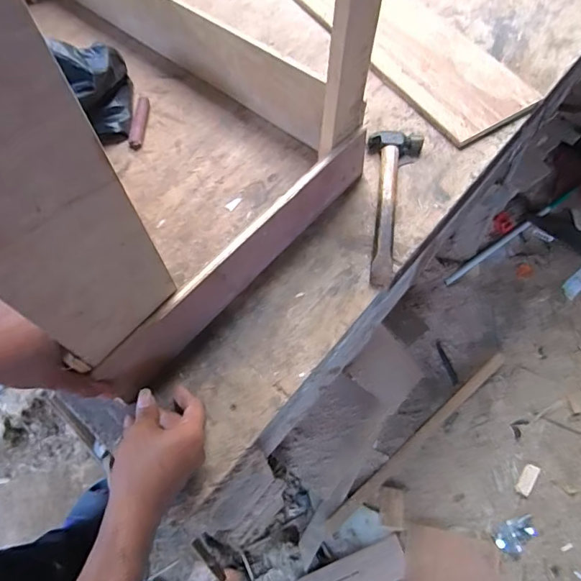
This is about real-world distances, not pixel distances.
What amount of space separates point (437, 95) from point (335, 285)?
0.386 m

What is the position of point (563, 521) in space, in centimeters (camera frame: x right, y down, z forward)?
(68.3, 57.8, 110.6)

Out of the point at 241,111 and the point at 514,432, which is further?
the point at 514,432

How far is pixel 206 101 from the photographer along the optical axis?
748 mm

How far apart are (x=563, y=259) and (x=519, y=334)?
304mm

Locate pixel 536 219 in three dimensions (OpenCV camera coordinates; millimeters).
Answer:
(822, -237, 1481)

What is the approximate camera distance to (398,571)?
42.22 inches

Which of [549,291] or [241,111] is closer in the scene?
[241,111]

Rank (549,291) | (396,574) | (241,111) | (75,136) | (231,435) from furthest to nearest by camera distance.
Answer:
(549,291)
(396,574)
(241,111)
(231,435)
(75,136)

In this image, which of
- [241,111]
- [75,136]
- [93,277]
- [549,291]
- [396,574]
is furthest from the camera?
[549,291]

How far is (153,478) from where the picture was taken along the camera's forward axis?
15.50 inches

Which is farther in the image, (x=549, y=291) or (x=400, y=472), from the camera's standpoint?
(x=549, y=291)

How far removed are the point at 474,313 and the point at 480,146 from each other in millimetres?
810

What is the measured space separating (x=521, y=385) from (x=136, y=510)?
1227 mm

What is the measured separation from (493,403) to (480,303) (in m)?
0.308

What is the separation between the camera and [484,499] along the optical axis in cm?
114.1

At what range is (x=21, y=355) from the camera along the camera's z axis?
39.4 cm

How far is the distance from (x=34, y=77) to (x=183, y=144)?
479mm

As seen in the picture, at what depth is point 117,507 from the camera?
37.2 cm

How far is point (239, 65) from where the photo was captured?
66.9cm

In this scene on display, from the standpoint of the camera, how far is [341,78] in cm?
48.7

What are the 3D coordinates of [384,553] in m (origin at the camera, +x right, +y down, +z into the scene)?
(0.229, 0.641, 1.079)

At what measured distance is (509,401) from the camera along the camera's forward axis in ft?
4.178
